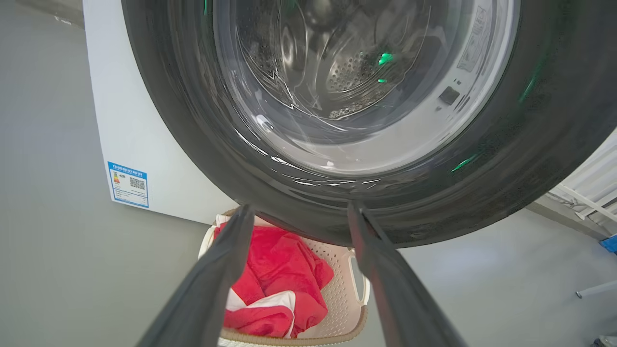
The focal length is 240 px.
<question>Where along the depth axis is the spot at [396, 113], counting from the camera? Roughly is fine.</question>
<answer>36 centimetres</answer>
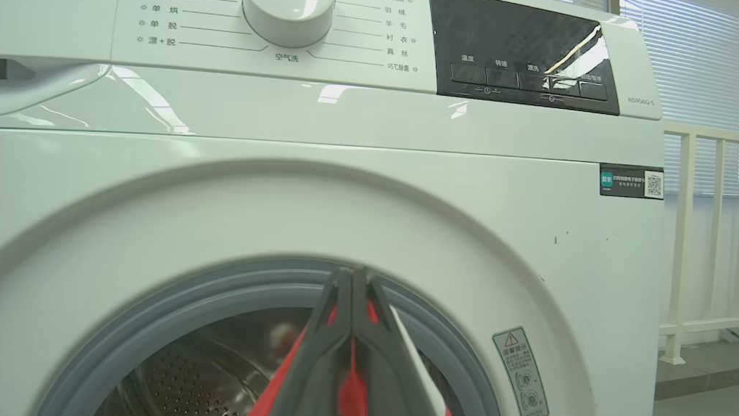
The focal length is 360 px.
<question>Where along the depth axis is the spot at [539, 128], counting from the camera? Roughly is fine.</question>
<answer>24 centimetres</answer>
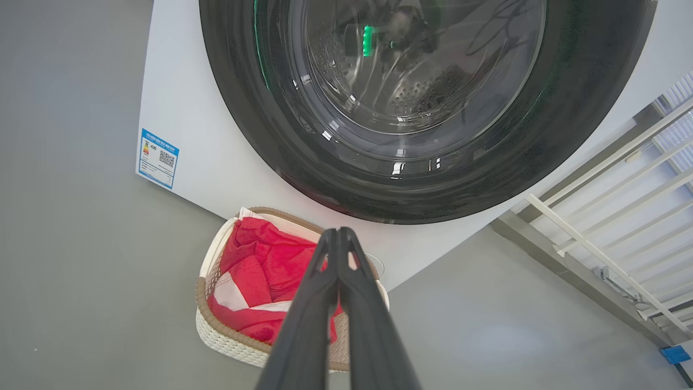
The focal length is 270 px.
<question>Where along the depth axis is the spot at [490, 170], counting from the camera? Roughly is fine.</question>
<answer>34 centimetres</answer>
